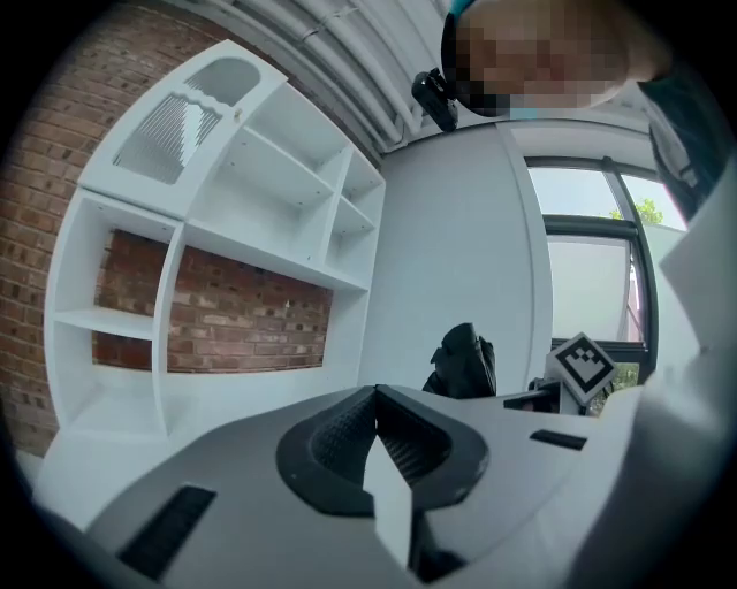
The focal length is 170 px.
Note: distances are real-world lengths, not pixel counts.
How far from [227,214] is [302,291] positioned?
19.21 inches

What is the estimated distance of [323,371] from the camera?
854 millimetres

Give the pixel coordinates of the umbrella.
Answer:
(463, 358)

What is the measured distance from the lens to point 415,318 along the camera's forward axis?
3.161ft

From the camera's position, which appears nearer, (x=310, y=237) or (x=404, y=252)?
(x=310, y=237)

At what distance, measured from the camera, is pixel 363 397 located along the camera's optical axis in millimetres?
89

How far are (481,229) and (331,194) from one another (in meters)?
0.808

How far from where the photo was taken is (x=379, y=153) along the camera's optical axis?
54.76 inches

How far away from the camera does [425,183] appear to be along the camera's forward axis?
3.623 ft

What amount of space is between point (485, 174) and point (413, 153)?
675mm

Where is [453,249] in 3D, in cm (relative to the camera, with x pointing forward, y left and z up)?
(91.5, -47.2, 27.0)

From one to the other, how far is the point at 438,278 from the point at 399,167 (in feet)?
3.534

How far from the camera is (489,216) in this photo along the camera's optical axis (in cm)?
82.1

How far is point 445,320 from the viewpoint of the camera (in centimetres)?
86.8

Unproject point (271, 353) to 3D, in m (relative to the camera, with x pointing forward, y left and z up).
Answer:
(0.722, 0.456, -0.266)

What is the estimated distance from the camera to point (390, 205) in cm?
123.9

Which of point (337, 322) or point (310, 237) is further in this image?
point (337, 322)

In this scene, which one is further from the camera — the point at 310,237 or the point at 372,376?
the point at 372,376
